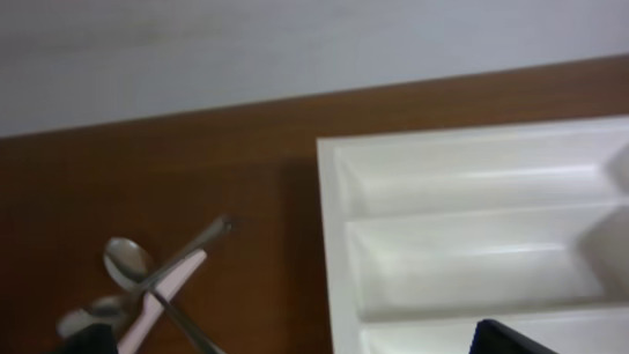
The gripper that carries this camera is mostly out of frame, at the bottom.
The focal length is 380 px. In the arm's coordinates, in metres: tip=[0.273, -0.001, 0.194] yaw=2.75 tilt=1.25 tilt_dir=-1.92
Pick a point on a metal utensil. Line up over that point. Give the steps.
Metal utensil: at (127, 260)
Spot straight below the gripper: below the picture
Error right in the picture ≈ -0.186 m
Error up in the picture ≈ 0.181 m
Picture right, in the arm's axes = (cos(yaw), sin(yaw)) = (cos(2.75), sin(2.75)) = (-0.924, 0.382)
Picture up, in the arm's axes = (-sin(yaw), cos(yaw)) = (-0.382, -0.924)
Move = error right * picture right + error up * picture up = -0.186 * (-0.924, 0.382) + 0.181 * (-0.382, -0.924) = (0.103, -0.238) m
New position = tip + move = (0.273, -0.001) + (0.103, -0.238) = (0.376, -0.239) m
Length of the move = sqrt(0.103^2 + (-0.238)^2) = 0.259 m
Lined up before the move (within 0.02 m)? 0.259 >= 0.02, so no
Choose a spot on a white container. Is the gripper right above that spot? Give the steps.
White container: at (497, 221)
Spot straight below the gripper: below the picture
Error right in the picture ≈ 0.159 m
Error up in the picture ≈ 0.183 m
Picture right, in the arm's axes = (cos(yaw), sin(yaw)) = (cos(2.75), sin(2.75)) = (-0.924, 0.382)
Picture up, in the arm's axes = (-sin(yaw), cos(yaw)) = (-0.382, -0.924)
Move = error right * picture right + error up * picture up = 0.159 * (-0.924, 0.382) + 0.183 * (-0.382, -0.924) = (-0.217, -0.108) m
New position = tip + move = (0.273, -0.001) + (-0.217, -0.108) = (0.056, -0.109) m
Length of the move = sqrt((-0.217)^2 + (-0.108)^2) = 0.242 m
Lined up (within 0.02 m)? 0.242 >= 0.02, so no
